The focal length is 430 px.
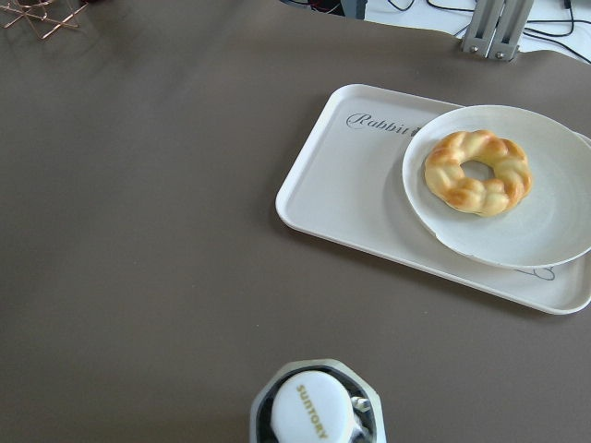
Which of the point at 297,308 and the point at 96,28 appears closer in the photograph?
the point at 297,308

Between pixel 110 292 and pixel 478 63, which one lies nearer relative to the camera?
pixel 110 292

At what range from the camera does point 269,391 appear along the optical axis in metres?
0.19

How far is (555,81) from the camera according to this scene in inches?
20.75

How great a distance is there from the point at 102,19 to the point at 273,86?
1.091 ft

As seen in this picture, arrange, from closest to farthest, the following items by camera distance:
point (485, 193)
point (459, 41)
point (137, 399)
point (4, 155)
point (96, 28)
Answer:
point (137, 399), point (485, 193), point (4, 155), point (459, 41), point (96, 28)

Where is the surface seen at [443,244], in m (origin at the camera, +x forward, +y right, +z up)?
(0.400, 0.138, -0.022)

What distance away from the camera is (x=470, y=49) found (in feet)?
1.82

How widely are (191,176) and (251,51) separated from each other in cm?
22.9

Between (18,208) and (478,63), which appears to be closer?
(18,208)

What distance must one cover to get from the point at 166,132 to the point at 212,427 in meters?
0.35

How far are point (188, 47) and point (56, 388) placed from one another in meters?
0.47

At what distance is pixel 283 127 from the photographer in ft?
1.71

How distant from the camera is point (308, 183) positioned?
0.47 metres

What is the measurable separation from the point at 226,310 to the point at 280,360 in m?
0.07

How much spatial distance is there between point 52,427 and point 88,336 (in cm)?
7.9

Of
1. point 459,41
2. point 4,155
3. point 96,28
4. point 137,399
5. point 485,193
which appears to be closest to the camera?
point 137,399

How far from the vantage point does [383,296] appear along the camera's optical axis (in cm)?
39.7

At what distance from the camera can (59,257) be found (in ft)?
1.47

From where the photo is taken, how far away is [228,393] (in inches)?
14.25

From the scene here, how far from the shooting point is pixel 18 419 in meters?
0.36

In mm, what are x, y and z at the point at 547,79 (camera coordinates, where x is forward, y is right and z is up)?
(529, 311, 175)

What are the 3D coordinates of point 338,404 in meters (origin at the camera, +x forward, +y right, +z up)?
(0.156, 0.015, -0.067)
